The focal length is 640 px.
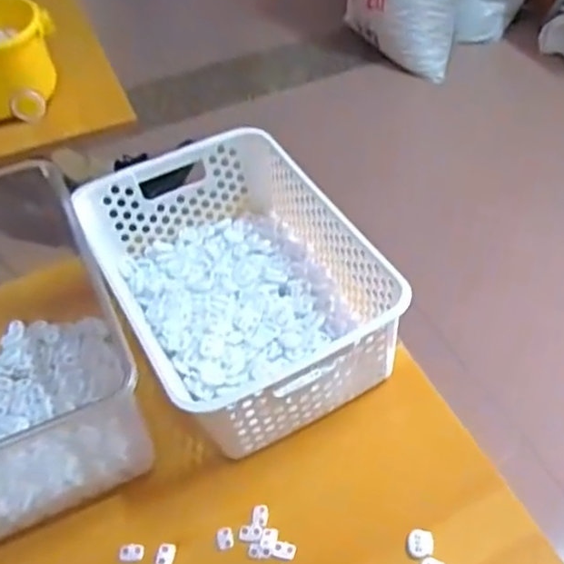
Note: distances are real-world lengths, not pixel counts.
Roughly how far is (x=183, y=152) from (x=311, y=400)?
30.4 centimetres

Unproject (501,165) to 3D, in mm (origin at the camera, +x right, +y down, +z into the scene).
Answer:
(676, -344, 1893)

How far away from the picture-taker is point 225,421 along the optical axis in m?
0.527

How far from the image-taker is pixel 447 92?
6.327 ft

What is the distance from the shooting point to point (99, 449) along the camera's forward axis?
555mm

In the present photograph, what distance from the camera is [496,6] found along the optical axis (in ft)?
6.388

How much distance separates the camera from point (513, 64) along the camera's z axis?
6.310ft

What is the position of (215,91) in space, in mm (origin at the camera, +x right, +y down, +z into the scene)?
(-172, -569, 2148)

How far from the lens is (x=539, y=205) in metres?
1.910

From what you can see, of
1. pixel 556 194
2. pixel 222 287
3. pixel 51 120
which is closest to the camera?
pixel 222 287

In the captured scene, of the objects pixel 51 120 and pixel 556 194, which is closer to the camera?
pixel 51 120

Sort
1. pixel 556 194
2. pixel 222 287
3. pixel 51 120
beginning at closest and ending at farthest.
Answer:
pixel 222 287, pixel 51 120, pixel 556 194

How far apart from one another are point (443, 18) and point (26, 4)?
4.080 feet

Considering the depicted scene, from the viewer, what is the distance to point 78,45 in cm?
103.8

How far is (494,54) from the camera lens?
1.933 metres

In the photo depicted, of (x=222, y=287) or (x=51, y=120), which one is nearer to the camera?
(x=222, y=287)

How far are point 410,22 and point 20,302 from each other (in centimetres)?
147.0

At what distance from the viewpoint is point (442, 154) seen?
6.255 ft

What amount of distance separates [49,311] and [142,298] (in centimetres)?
16.5

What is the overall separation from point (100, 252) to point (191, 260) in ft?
0.295

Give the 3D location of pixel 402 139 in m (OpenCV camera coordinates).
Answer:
(0.375, -0.408, 1.915)

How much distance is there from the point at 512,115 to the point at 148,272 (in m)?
1.544
